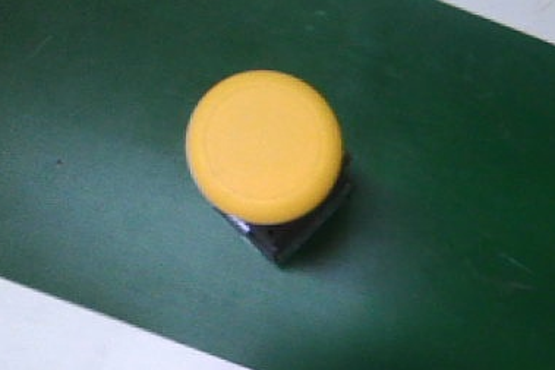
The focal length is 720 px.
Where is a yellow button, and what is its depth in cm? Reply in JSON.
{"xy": [262, 133], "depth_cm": 16.9}
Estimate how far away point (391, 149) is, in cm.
25.2
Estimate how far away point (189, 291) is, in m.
0.245
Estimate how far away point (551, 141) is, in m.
0.256
